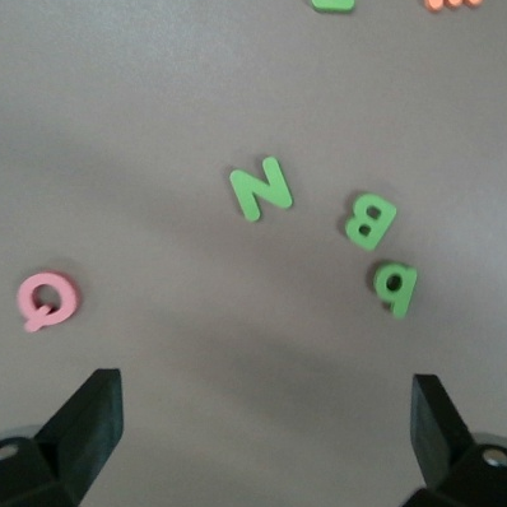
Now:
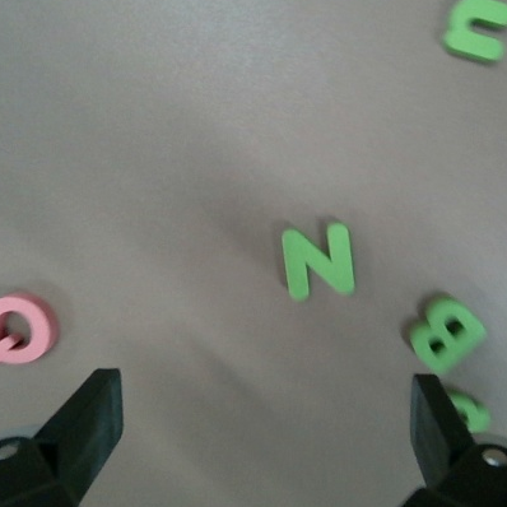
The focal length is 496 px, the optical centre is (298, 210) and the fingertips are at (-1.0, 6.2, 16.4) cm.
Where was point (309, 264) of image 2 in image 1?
[255, 192]
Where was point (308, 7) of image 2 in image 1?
[205, 1]
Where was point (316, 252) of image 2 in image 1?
[258, 182]
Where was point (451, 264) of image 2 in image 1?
[360, 167]
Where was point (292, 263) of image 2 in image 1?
[242, 194]
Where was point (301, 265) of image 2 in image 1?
[249, 195]
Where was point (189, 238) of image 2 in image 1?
[162, 196]
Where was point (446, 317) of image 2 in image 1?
[366, 207]
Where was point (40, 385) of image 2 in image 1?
[75, 340]
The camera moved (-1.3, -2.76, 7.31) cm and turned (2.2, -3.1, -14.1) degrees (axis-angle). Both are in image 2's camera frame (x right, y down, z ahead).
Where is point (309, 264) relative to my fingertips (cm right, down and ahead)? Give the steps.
Same point in image 1: (255, 192)
Lens distortion: small
Without the rotation = (255, 192) rotated by (-2.2, 3.1, 14.1) degrees = (285, 204)
Disparity in y = 204 - 264 = -60 px
Pixels from centre = 204 - 210 = -6 px
Depth = (focal length · move down - pixels from centre · move ahead) / disparity = (496 · (-2.76) - (-6) · 7.31) / (-60) = (-1368.96 - (-43.86)) / (-60) = -1325.1 / (-60) = 22.1 cm
Right of the camera = (x - centre x) · depth / focal length = (309 - 298) · 22.1 / 496 = 0.5 cm
Down from the camera = (y - centre y) · depth / focal length = (264 - 210) · 22.1 / 496 = 2.4 cm
From the fingertips = (right, down, depth) - fingertips = (0.5, 2.4, 22.1) - (-1.0, 6.2, 16.4) = (1.5, -3.8, 5.7) cm
Would closing now pinch that exact spot? no
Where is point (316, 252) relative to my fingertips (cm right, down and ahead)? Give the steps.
Same point in image 1: (258, 182)
Lens distortion: small
Without the rotation = (258, 182) rotated by (-2.2, 3.1, 14.1) degrees = (290, 195)
Disparity in y = 195 - 252 = -57 px
Pixels from centre = 195 - 210 = -15 px
Depth = (focal length · move down - pixels from centre · move ahead) / disparity = (496 · (-2.76) - (-15) · 7.31) / (-57) = (-1368.96 - (-109.65)) / (-57) = -1259.31 / (-57) = 22.1 cm
Right of the camera = (x - centre x) · depth / focal length = (316 - 298) · 22.1 / 496 = 0.8 cm
Down from the camera = (y - centre y) · depth / focal length = (252 - 210) · 22.1 / 496 = 1.9 cm
From the fingertips = (right, down, depth) - fingertips = (0.8, 1.9, 22.1) - (-1.0, 6.2, 16.4) = (1.8, -4.3, 5.7) cm
Would closing now pinch that exact spot? no
